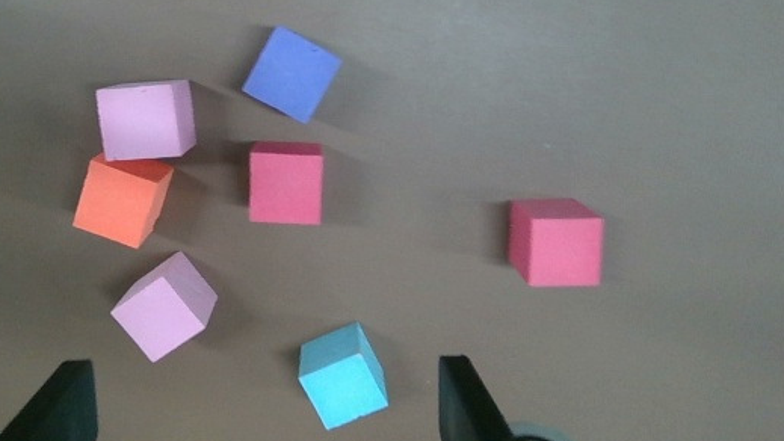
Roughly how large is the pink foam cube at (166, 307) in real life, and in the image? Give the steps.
Actual size: about 7.8 cm
Opposite edges: (131, 335), (203, 280)
Size in the image = sqrt((203 - 131)^2 + (335 - 280)^2) = 91 px
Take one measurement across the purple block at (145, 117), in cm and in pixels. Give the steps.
Actual size: about 6.0 cm
Opposite edges: (143, 83), (149, 157)
Size in the image = sqrt((149 - 143)^2 + (157 - 83)^2) = 74 px
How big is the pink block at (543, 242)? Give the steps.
Actual size: about 7.6 cm
Opposite edges: (509, 242), (601, 242)
Size in the image = 601 - 509 = 92 px
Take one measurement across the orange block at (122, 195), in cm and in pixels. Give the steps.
Actual size: about 6.9 cm
Opposite edges: (110, 239), (133, 160)
Size in the image = sqrt((133 - 110)^2 + (239 - 160)^2) = 82 px
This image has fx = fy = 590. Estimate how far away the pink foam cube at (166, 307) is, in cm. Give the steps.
Depth = focal length * actual size / size in the image = 590 * 7.8 / 91 = 50.6 cm
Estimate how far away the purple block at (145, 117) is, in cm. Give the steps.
Depth = focal length * actual size / size in the image = 590 * 6.0 / 74 = 47.8 cm
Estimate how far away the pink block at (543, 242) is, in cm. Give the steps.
Depth = focal length * actual size / size in the image = 590 * 7.6 / 92 = 48.7 cm
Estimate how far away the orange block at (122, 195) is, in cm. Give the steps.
Depth = focal length * actual size / size in the image = 590 * 6.9 / 82 = 49.6 cm
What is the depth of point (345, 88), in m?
0.524
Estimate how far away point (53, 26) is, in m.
0.520
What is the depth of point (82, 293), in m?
0.568
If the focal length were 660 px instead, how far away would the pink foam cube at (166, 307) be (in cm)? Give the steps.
Depth = focal length * actual size / size in the image = 660 * 7.8 / 91 = 56.6 cm
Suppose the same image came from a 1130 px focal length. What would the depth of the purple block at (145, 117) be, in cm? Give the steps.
Depth = focal length * actual size / size in the image = 1130 * 6.0 / 74 = 91.6 cm
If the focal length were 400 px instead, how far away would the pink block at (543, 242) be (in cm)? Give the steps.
Depth = focal length * actual size / size in the image = 400 * 7.6 / 92 = 33.0 cm
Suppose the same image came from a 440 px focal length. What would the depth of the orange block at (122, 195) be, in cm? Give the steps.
Depth = focal length * actual size / size in the image = 440 * 6.9 / 82 = 37.0 cm
